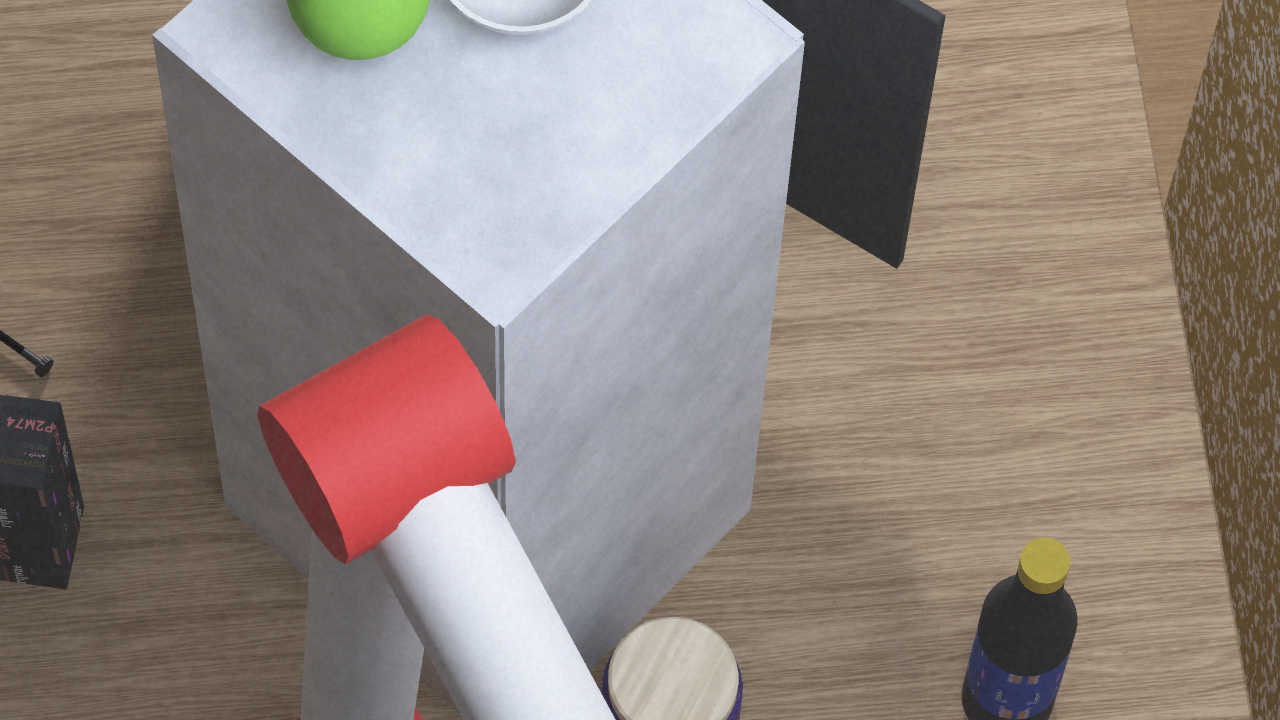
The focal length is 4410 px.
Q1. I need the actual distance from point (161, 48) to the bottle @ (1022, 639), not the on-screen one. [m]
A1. 0.70 meters.

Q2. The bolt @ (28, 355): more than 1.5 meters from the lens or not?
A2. Yep.

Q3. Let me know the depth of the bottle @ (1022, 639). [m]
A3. 2.71 meters.

